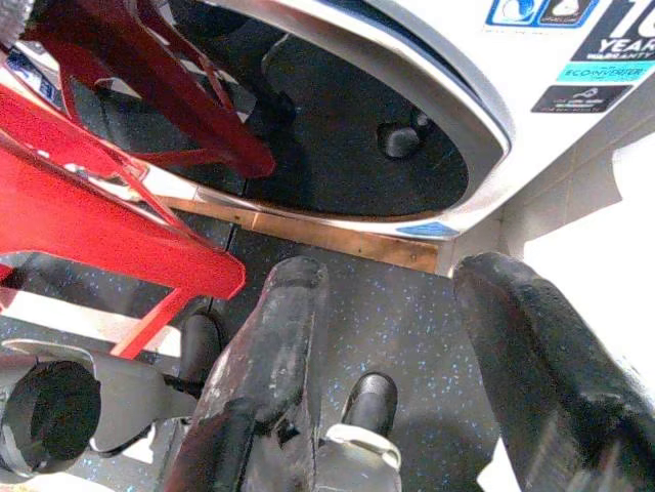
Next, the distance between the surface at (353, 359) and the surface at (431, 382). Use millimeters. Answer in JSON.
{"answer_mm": 124}

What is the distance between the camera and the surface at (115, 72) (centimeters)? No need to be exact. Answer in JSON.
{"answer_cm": 40}

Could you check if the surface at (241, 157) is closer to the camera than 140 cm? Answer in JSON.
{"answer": true}

